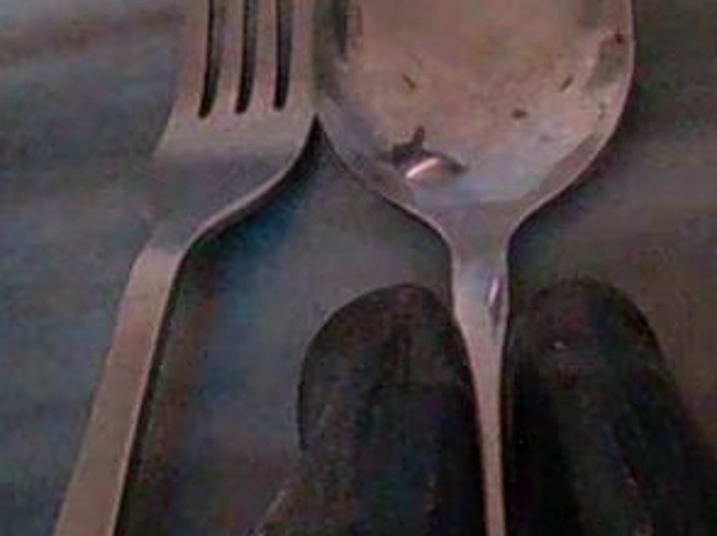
Depth of the spoon handle seen at x=481, y=325 from the viewer? A rough figure will do. Reply in plain English. Answer: The depth is 108 mm.
Depth to the fork seen at x=147, y=337, please. A rough figure will do. Reply in plain English. Answer: 118 mm from the camera.
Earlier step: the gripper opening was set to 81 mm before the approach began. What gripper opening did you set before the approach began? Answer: 81 mm
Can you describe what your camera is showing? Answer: A metal fork and a metal spoon lie side by side on a dark greyish surface, with my two dark gripper fingers on either side of the spoon's handle.
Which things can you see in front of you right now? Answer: I can see a fork, a spoon and two dark gripper fingers over a dark greyish surface.
